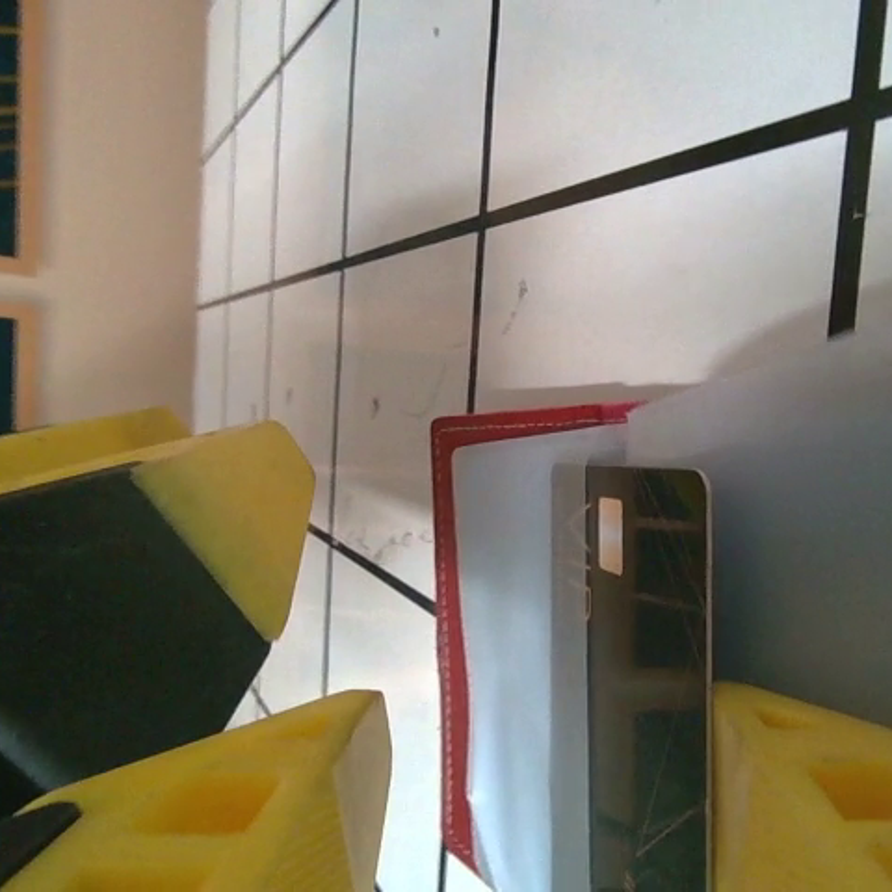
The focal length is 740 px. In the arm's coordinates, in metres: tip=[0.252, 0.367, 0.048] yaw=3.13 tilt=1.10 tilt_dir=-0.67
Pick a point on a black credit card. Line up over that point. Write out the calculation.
Black credit card: at (649, 688)
Where the gripper would land: (648, 704)
Gap right in the image ≈ 0.000 m
Gap up in the image ≈ 0.003 m
Image right, in the arm's axes = (cos(yaw), sin(yaw)) = (cos(3.13), sin(3.13)) = (-1.000, 0.012)
Image up, in the arm's axes = (-sin(yaw), cos(yaw)) = (-0.012, -1.000)
Move = gap right * image right + gap up * image up = 0.000 * (-1.000, 0.012) + 0.003 * (-0.012, -1.000) = (0.000, -0.003) m
Goal = tip + move = (0.252, 0.367) + (0.000, -0.003) = (0.252, 0.364) m
Length of the move = sqrt(0.000^2 + (-0.003)^2) = 0.003 m
Lined up before moving (within 0.02 m)? 0.003 < 0.02, so yes
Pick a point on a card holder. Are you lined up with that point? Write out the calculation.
Card holder: at (448, 651)
Where the gripper would land: (648, 704)
Gap right in the image ≈ -0.085 m
Gap up in the image ≈ -0.003 m
Image right, in the arm's axes = (cos(yaw), sin(yaw)) = (cos(3.13), sin(3.13)) = (-1.000, 0.012)
Image up, in the arm's axes = (-sin(yaw), cos(yaw)) = (-0.012, -1.000)
Move = gap right * image right + gap up * image up = -0.085 * (-1.000, 0.012) + (-0.003) * (-0.012, -1.000) = (0.085, 0.002) m
Goal = tip + move = (0.252, 0.367) + (0.085, 0.002) = (0.337, 0.369) m
Length of the move = sqrt(0.085^2 + 0.002^2) = 0.085 m
Lined up (within 0.02 m)? 0.085 >= 0.02, so no
